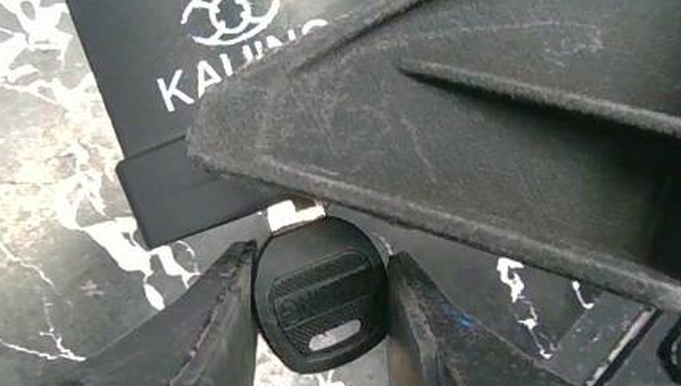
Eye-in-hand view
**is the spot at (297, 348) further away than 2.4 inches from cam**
Yes

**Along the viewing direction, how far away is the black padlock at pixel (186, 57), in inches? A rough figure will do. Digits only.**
5

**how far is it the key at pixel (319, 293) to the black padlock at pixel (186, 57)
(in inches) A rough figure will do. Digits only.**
2

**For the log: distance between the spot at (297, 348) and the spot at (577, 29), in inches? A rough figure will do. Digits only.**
3

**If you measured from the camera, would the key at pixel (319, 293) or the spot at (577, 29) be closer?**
spot at (577, 29)

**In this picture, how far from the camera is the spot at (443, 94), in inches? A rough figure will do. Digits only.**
4

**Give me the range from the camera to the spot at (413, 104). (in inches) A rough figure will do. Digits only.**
4

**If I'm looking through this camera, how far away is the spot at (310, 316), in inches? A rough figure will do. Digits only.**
5

